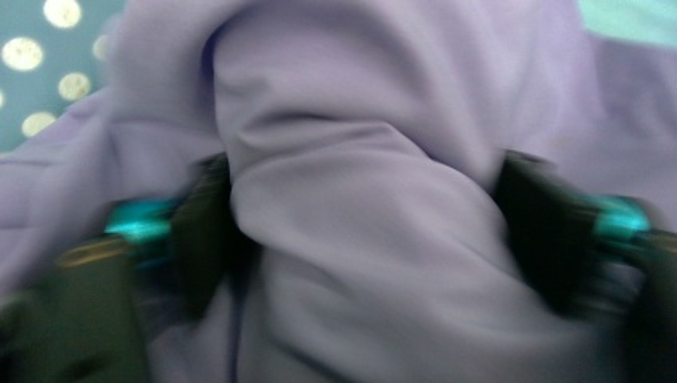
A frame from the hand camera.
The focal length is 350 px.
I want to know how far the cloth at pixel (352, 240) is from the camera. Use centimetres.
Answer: 7.4
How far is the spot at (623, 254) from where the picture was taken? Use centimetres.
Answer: 7.0
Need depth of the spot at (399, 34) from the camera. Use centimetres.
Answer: 8.0
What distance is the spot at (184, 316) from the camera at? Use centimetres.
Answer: 7.6
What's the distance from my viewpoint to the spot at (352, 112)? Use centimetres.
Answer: 8.3
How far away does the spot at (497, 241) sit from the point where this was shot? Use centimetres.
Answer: 8.6
